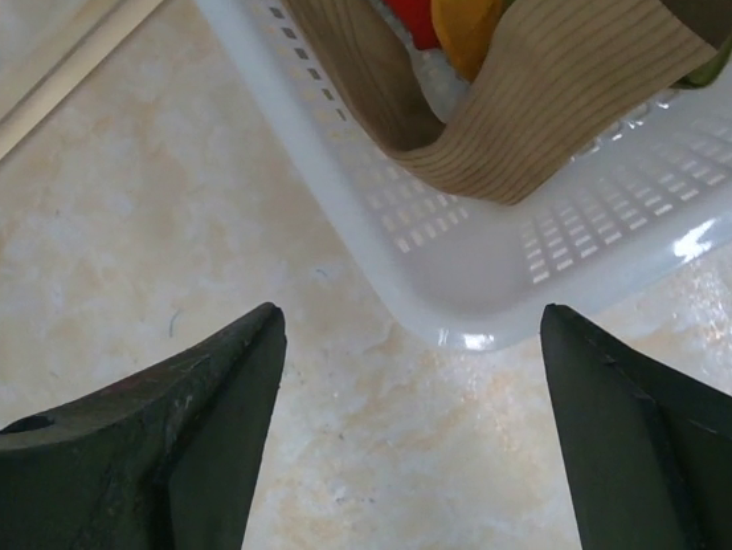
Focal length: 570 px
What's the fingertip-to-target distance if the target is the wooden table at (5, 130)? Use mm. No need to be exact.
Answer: I don't see a wooden table.
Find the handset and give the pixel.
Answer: I can't see the handset here.
